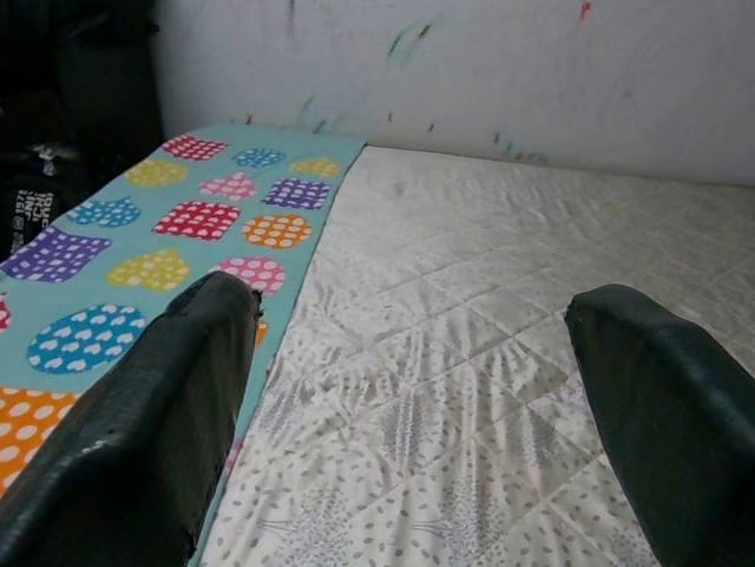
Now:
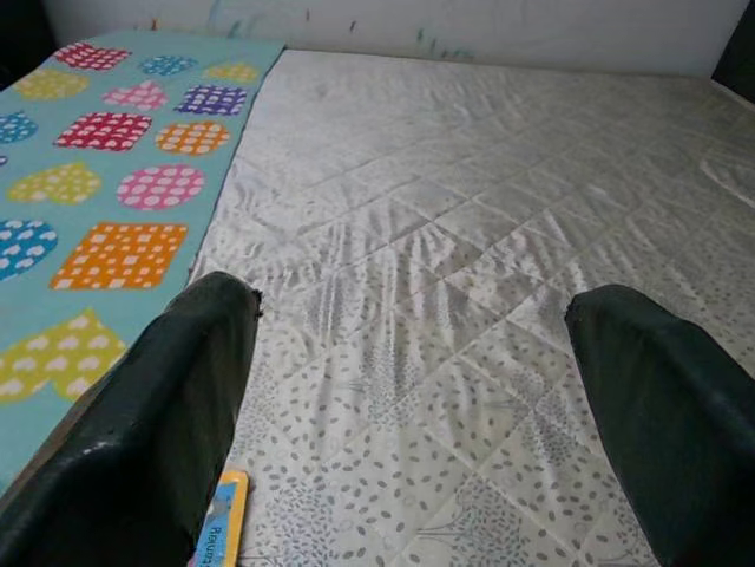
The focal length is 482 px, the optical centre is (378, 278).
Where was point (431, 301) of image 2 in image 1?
[514, 432]
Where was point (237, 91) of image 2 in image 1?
[320, 186]
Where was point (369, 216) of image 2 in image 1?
[448, 327]
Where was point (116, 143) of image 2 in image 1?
[207, 232]
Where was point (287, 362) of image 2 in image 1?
[362, 490]
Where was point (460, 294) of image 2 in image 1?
[546, 425]
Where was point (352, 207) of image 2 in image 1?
[429, 314]
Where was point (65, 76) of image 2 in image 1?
[169, 165]
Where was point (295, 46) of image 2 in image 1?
[375, 143]
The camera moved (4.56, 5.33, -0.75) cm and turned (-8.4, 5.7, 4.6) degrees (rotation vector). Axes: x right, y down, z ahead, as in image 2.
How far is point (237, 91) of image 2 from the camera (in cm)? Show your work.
In image 1: (320, 186)
Lens distortion: small
Without the rotation = (320, 186) rotated by (8.4, -5.7, -4.6) degrees = (257, 115)
Shift in y = 115 - 91 = 24 px
Pixels from centre = 115 - 278 = -163 px
Depth = (focal length * move down - pixels from centre * move ahead) / shift = (482 * 5.33 - (-163) * (-0.75)) / 24 = (2569.06 - 122.25) / 24 = 2446.81 / 24 = 102.0 cm
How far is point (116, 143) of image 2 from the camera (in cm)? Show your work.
In image 1: (207, 232)
Lens distortion: small
Without the rotation = (207, 232) rotated by (8.4, -5.7, -4.6) degrees = (140, 173)
Shift in y = 173 - 143 = 30 px
Pixels from centre = 173 - 278 = -105 px
Depth = (focal length * move down - pixels from centre * move ahead) / shift = (482 * 5.33 - (-105) * (-0.75)) / 30 = (2569.06 - 78.75) / 30 = 2490.31 / 30 = 83.0 cm
